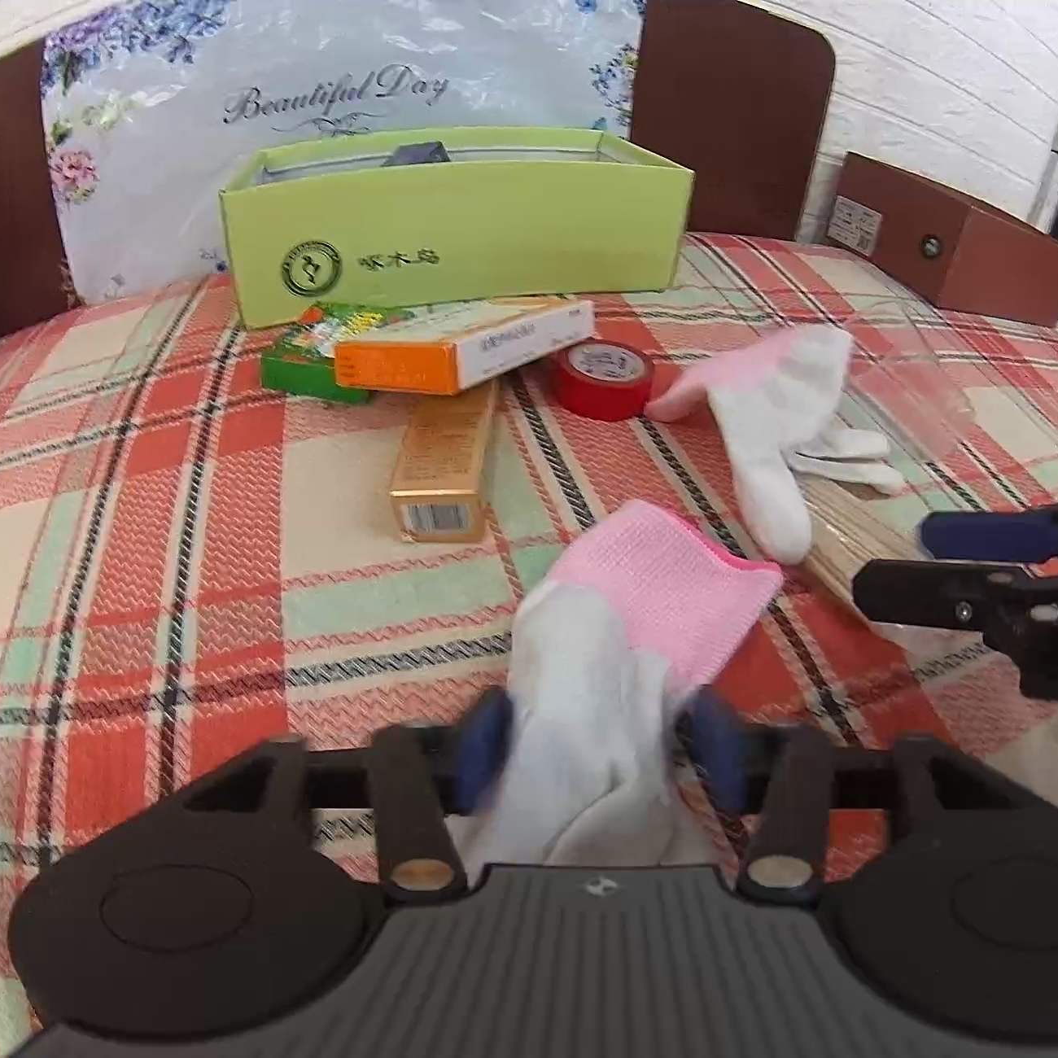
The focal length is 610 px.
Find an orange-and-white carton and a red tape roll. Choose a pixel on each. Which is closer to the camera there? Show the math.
Orange-and-white carton: at (466, 343), depth ≈ 21.0 cm
Red tape roll: at (605, 379), depth ≈ 26.4 cm
Compare the depths: 21.0 < 26.4
Closer to the camera: orange-and-white carton
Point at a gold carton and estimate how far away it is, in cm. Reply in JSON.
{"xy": [446, 456], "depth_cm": 20.6}
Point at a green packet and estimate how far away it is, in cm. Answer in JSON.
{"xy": [312, 359], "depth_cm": 25.1}
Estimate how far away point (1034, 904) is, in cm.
4.4
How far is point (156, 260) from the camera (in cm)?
34.7
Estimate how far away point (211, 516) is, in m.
0.204
